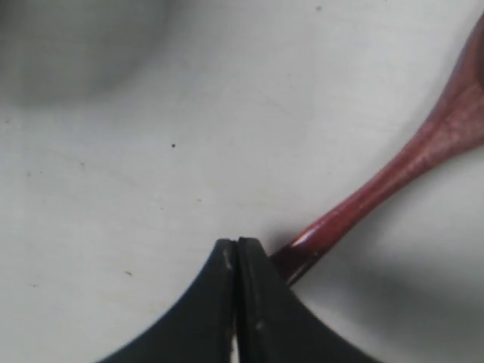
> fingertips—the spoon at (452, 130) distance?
Distance is 7.4 cm.
